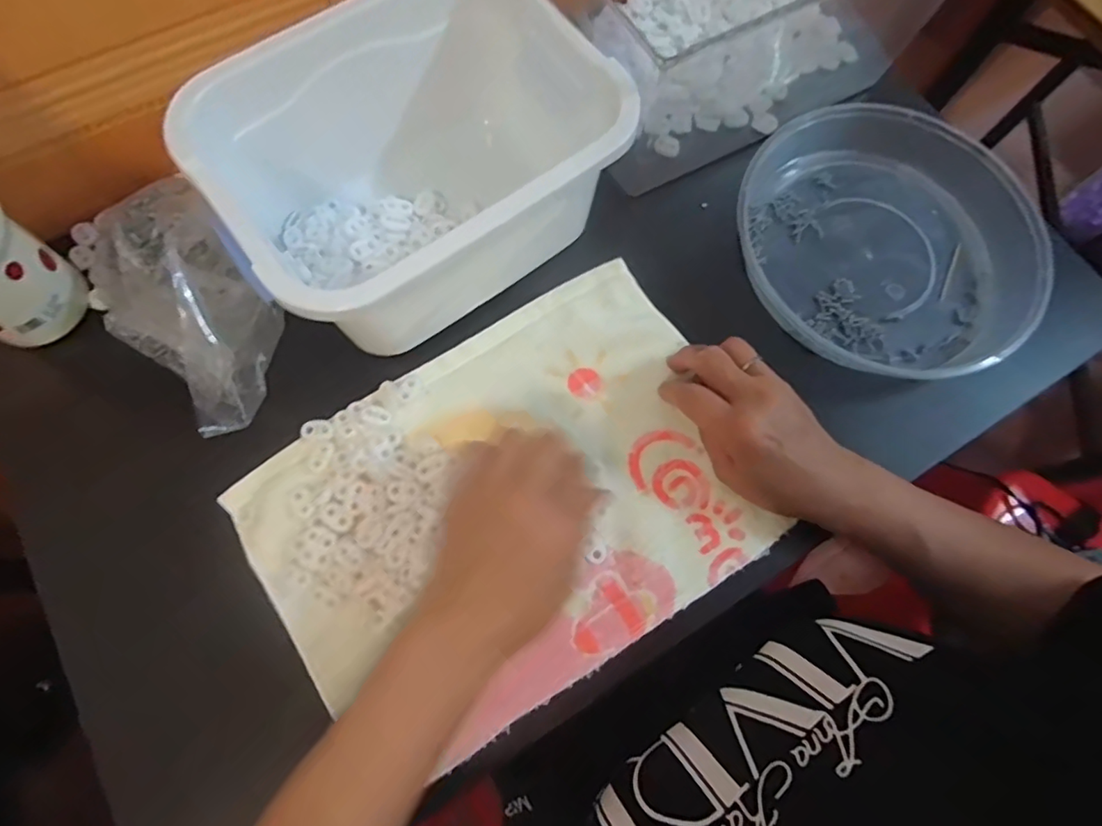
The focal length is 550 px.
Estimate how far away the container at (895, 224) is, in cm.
43.0
